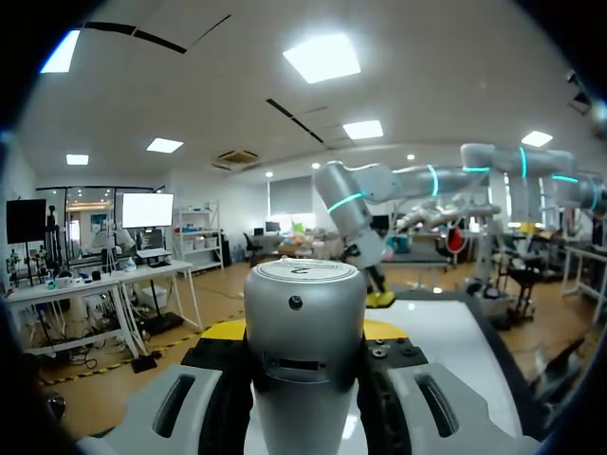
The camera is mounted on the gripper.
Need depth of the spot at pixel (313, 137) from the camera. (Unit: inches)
about 133.0 in

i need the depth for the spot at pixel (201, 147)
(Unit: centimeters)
about 315.1 cm

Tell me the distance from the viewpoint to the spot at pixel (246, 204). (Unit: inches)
about 220.2 in

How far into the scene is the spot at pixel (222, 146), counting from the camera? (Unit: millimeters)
about 3310 mm

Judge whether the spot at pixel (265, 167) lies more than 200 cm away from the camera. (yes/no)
yes

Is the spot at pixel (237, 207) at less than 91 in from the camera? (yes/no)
no

